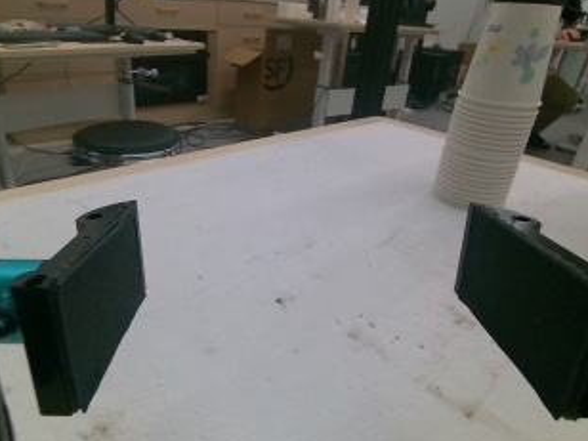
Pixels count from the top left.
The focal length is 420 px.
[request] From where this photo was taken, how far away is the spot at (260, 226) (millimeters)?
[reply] Roughly 354mm.
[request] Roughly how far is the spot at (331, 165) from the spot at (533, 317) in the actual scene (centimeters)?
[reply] Somewhere around 43.8cm.
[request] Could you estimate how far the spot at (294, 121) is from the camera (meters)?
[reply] Somewhere near 2.787m.
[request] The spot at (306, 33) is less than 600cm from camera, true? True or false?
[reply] True
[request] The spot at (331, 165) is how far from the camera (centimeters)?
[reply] Depth: 51.2cm.
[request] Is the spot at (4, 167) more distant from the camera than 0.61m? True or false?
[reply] True
